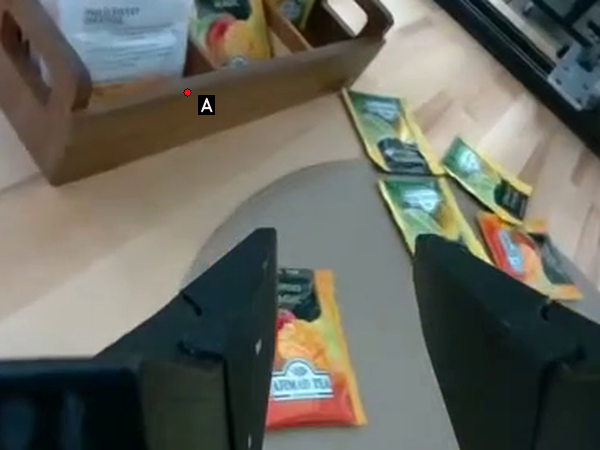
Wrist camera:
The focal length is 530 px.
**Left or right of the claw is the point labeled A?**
left

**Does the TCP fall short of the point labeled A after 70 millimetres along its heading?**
yes

